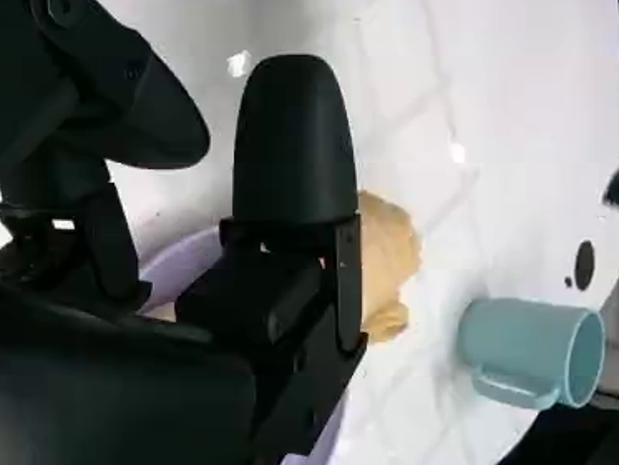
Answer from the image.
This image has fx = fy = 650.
Between pixel (224,455) and the towel near (385,256), which is at greater depth?
The towel near (385,256)
Does the camera see pixel (95,215) at a greater distance than pixel (306,377)? Write 1 for yes and 0 for no.
1
Depth to pixel (264,422), please. [mm]
88 millimeters
Camera-to-pixel (223,203) range, in mm?
391 millimeters
Distance from pixel (95,215) to the towel near (385,256), in mm?
272 millimeters
